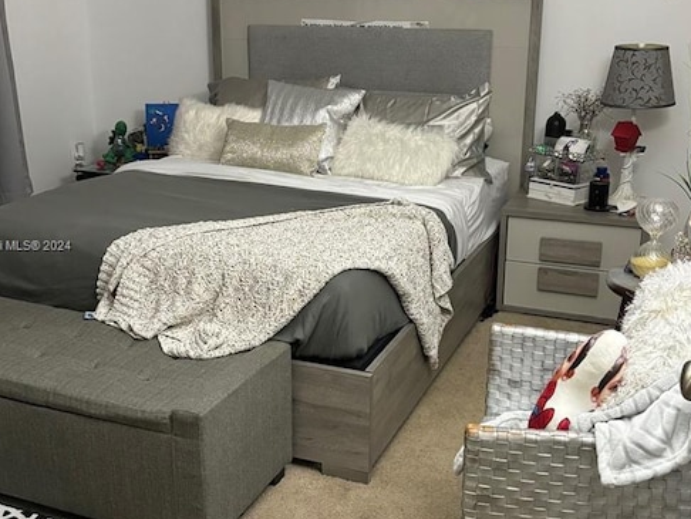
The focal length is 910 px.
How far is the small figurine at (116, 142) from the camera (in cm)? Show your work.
Edge pixels: (123, 120), (106, 168)
Real size ~ 26.1 cm
Size in the image = sqrt((123 - 106)**2 + (168 - 120)**2) = 51 px
Depth = focal length * real size / size in the image = 910 * 26.1 / 51 = 465.7 cm
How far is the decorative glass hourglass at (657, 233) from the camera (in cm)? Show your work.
Edge pixels: (652, 199), (641, 280)
Real size ~ 25.4 cm
Size in the image = sqrt((652 - 641)**2 + (280 - 199)**2) = 82 px
Depth = focal length * real size / size in the image = 910 * 25.4 / 82 = 281.9 cm
